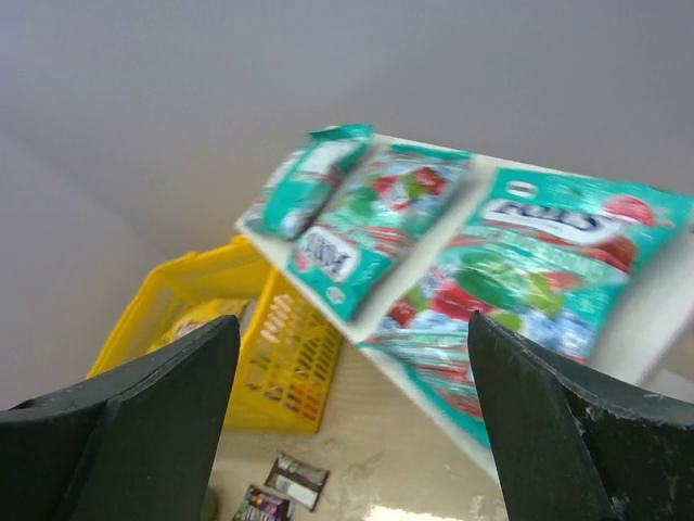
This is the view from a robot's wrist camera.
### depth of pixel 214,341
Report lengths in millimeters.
120 millimeters.

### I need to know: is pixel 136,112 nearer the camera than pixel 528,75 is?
No.

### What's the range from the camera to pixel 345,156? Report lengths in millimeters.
469 millimeters.

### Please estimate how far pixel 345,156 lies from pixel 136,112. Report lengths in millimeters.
454 millimeters.

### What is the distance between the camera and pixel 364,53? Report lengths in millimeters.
542 millimeters.

